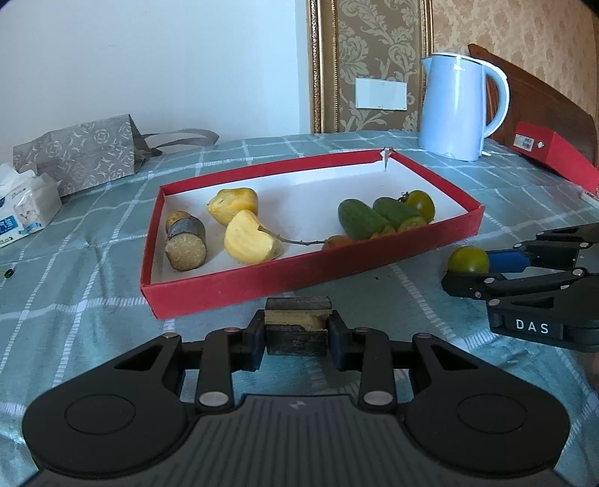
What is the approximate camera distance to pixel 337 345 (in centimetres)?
10.7

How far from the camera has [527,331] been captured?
103 mm

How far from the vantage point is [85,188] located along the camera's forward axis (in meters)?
0.426

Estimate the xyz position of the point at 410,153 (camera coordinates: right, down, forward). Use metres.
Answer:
(0.229, -0.195, 0.512)

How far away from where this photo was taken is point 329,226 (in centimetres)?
27.5

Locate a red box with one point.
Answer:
(550,149)

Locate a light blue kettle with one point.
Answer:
(460, 105)

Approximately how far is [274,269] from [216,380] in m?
0.116

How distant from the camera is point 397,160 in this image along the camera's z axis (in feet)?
1.212

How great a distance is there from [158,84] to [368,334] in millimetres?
804

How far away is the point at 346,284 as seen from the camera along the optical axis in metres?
0.211

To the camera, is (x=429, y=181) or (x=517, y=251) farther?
(x=429, y=181)

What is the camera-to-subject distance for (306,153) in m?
0.500

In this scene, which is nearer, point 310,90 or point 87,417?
point 87,417

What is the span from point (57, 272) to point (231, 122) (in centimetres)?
63.5

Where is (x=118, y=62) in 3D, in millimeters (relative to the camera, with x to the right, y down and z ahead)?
(-489, -514, 522)

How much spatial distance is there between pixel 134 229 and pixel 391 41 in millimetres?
804

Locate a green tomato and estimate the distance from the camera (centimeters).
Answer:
(420, 204), 25.8 centimeters

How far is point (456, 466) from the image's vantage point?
0.035m

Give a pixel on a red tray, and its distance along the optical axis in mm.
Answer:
[299,268], 190 mm
